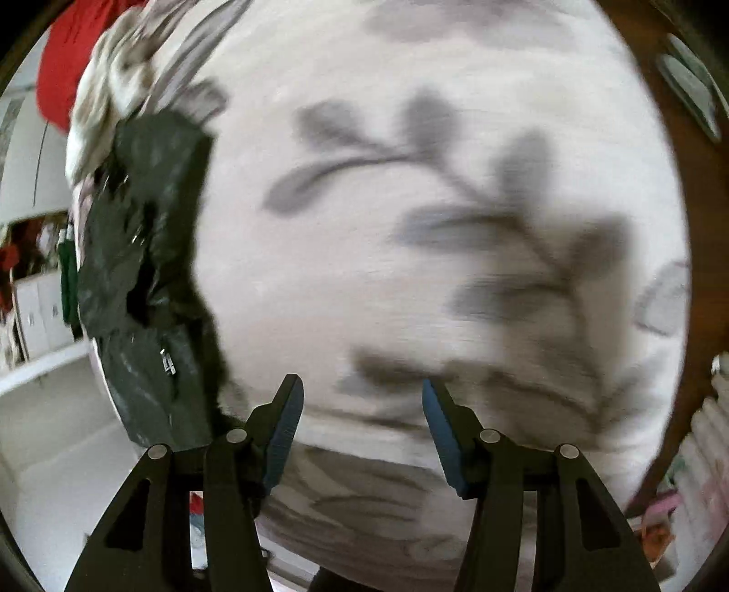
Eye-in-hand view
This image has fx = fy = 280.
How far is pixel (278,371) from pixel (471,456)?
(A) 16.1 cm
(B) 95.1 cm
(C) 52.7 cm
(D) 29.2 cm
A
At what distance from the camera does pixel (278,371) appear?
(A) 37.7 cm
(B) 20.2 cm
B
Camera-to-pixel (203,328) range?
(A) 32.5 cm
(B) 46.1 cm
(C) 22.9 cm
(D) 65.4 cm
C
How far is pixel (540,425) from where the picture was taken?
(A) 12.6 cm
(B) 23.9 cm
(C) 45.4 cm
A
